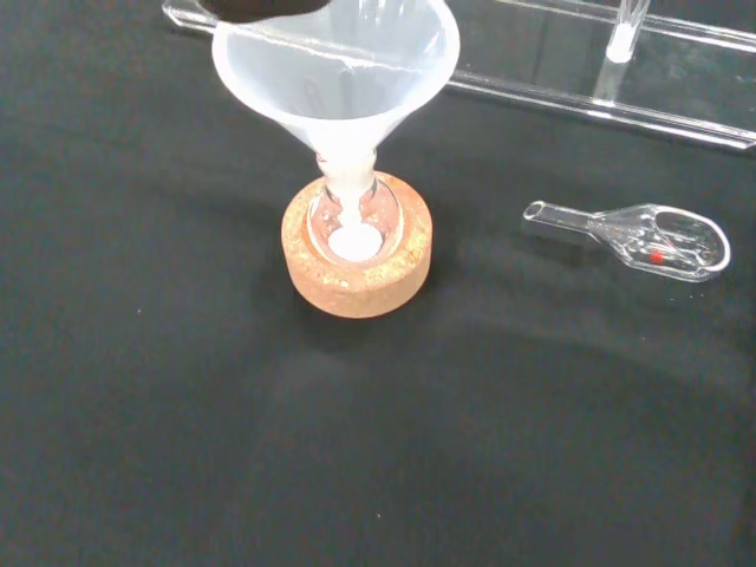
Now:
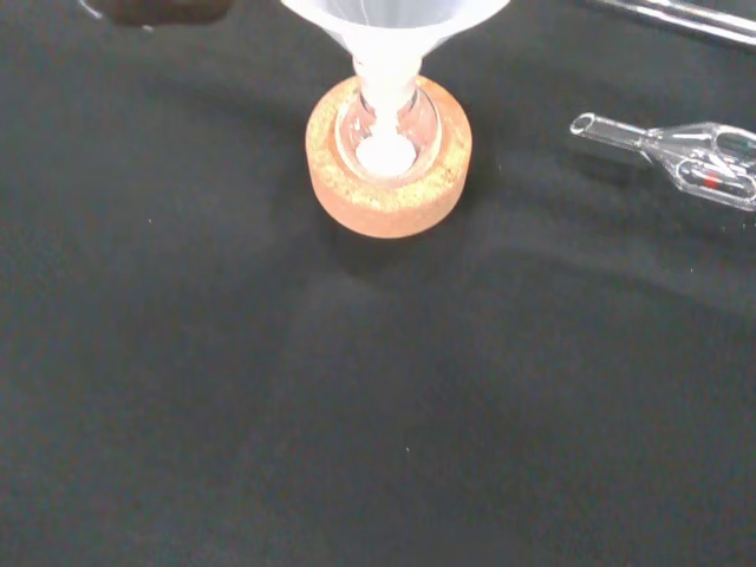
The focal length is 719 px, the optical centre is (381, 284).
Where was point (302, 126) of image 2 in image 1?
[279, 220]
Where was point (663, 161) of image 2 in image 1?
[610, 241]
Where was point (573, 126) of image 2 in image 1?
[526, 213]
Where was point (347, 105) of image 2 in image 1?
[317, 199]
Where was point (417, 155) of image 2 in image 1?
[383, 241]
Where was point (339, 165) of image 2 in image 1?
[311, 252]
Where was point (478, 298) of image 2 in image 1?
[445, 369]
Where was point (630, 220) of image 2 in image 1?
[583, 294]
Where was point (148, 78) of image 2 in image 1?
[141, 186]
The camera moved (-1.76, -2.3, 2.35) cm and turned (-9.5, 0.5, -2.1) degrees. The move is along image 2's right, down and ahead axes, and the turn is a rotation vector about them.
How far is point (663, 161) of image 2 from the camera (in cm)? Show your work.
Same point in image 1: (610, 241)
Lens distortion: small
With the camera's turn undone = (610, 241) rotated by (9.5, -0.5, 2.1) degrees = (612, 128)
Shift in x = 612 - 663 = -51 px
Pixels from centre = 612 - 381 = 231 px
Depth = (focal length * move right - pixels from centre * move ahead) / shift = (719 * (-1.76) - 231 * 2.35) / (-51) = (-1265.44 - 542.85) / (-51) = -1808.29 / (-51) = 35.5 cm
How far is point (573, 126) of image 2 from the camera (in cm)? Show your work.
Same point in image 1: (526, 213)
Lens distortion: small
With the camera's turn undone = (526, 213) rotated by (9.5, -0.5, 2.1) degrees = (529, 95)
Shift in x = 529 - 573 = -44 px
Pixels from centre = 529 - 381 = 148 px
Depth = (focal length * move right - pixels from centre * move ahead) / shift = (719 * (-1.76) - 148 * 2.35) / (-44) = (-1265.44 - 347.8) / (-44) = -1613.24 / (-44) = 36.7 cm
